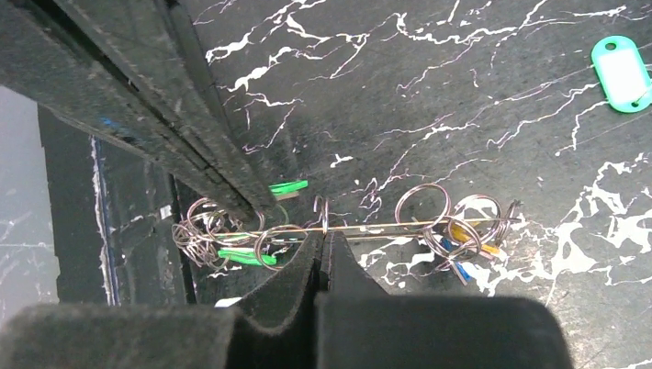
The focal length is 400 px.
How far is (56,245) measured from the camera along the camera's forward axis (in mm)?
346

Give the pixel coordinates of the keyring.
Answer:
(422, 207)

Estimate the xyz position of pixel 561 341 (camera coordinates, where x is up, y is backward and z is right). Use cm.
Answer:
(-1.3, -3.1, 1.9)

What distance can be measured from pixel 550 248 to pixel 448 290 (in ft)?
0.204

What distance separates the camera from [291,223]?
0.902 feet

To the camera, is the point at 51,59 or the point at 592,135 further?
the point at 592,135

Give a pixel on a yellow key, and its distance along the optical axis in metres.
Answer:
(466,244), 0.227 metres

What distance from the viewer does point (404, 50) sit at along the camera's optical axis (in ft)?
0.898

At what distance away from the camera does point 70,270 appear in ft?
1.096

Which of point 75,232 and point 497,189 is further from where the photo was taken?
point 75,232

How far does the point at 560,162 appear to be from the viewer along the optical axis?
0.737 feet

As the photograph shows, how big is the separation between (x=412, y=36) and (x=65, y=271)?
1.087 feet

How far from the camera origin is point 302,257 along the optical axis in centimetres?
11.3

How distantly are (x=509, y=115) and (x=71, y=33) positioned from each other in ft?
0.745

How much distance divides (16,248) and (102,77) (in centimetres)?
36.4

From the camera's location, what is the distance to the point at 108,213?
33.5cm

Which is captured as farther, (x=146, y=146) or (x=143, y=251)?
(x=143, y=251)

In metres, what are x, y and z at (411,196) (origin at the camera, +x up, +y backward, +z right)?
(-0.008, -0.251, 0.055)

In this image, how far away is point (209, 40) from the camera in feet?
1.103
